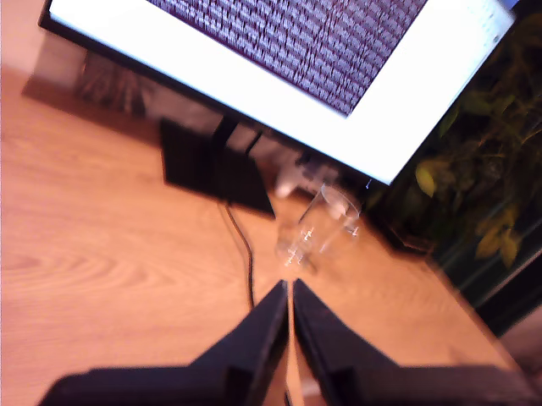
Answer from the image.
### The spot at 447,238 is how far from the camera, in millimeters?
That's 963 millimeters.

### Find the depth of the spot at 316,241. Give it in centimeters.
Around 53 centimeters.

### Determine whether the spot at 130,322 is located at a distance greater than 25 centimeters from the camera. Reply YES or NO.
YES

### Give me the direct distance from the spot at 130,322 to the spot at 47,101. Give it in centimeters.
My estimate is 33 centimeters.

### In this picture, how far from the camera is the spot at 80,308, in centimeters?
Around 30 centimeters.

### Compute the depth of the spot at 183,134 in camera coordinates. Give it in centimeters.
Close to 62 centimeters.

